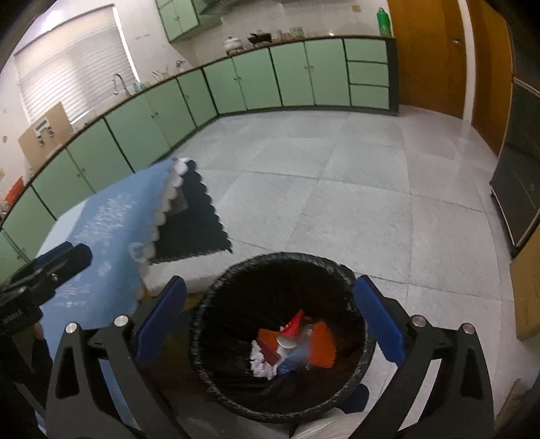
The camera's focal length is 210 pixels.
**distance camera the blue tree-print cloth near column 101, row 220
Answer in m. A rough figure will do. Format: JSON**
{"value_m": 0.31}

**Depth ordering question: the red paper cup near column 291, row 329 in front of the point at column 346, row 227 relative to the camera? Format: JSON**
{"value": true}

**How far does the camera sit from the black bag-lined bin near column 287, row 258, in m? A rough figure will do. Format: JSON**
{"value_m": 0.41}

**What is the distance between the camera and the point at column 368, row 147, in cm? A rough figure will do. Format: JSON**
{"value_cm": 118}

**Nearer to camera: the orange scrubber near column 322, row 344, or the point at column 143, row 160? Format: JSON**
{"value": "orange scrubber near column 322, row 344"}

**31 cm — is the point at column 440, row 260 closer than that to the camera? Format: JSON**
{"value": false}

